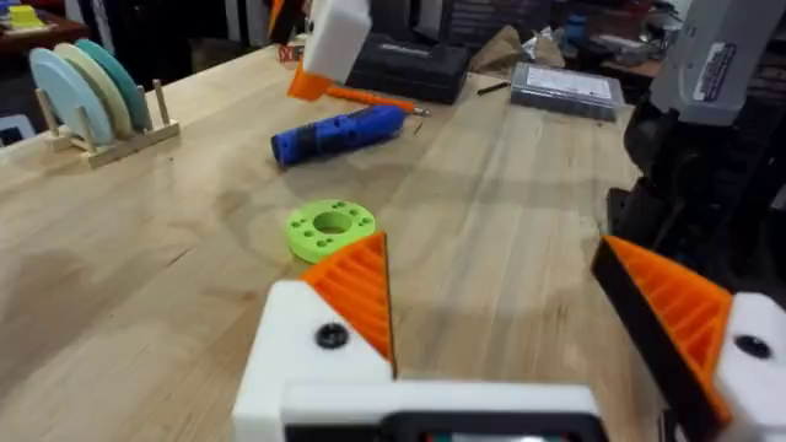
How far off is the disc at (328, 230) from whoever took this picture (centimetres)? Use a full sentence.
The disc at (328, 230) appears at a camera distance of 45.6 cm.

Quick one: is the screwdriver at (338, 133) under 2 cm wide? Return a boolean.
false

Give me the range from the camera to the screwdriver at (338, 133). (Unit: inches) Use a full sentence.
The z-distance from the camera to the screwdriver at (338, 133) is 22.8 in.

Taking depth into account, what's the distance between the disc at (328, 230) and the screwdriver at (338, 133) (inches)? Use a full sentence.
The distance separating the disc at (328, 230) and the screwdriver at (338, 133) is roughly 6.9 in.

